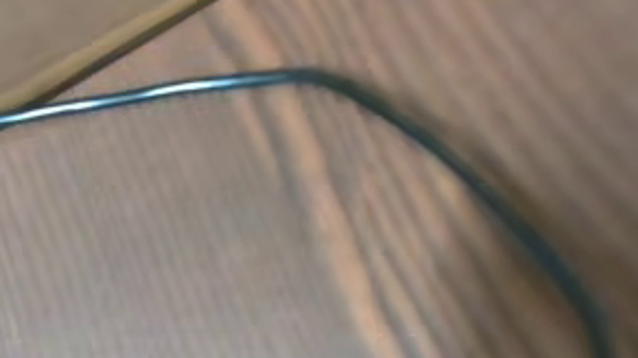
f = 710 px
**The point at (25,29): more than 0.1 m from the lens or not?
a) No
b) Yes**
b)

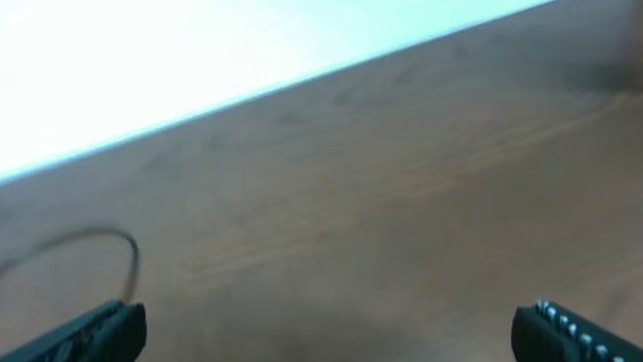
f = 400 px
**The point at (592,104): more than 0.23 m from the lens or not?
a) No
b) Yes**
b)

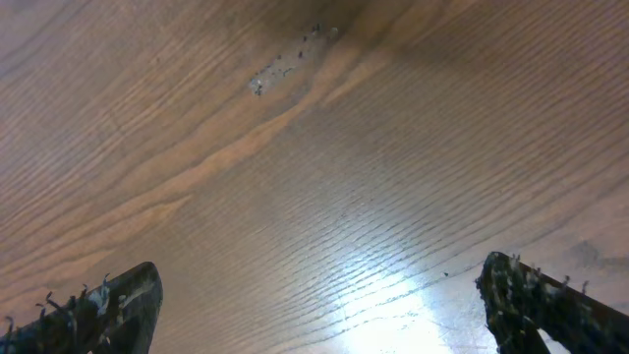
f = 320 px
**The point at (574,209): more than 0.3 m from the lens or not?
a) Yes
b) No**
b)

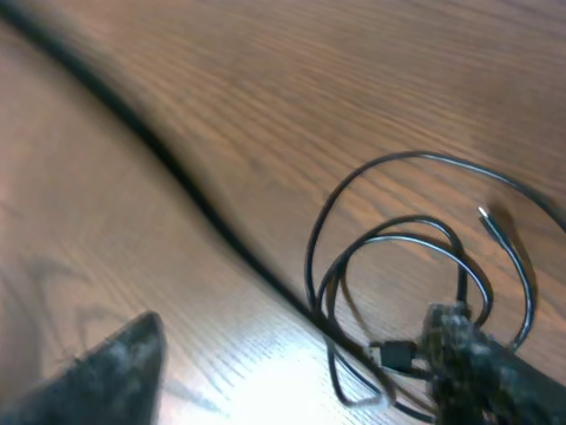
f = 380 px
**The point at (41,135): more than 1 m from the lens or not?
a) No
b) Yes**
a)

